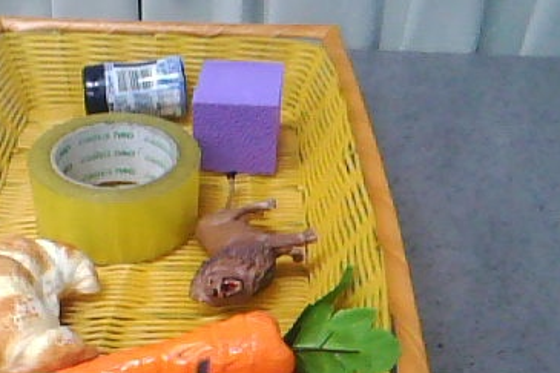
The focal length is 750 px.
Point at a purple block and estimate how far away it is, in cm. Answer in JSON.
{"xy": [238, 115], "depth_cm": 51.7}
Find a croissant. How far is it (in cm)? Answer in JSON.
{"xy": [14, 306], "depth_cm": 37.0}
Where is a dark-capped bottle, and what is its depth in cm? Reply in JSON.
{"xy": [137, 88], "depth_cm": 57.3}
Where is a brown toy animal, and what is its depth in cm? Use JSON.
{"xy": [246, 260], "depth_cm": 42.1}
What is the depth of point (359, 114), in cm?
49.5
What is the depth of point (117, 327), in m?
0.42
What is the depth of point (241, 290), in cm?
41.0
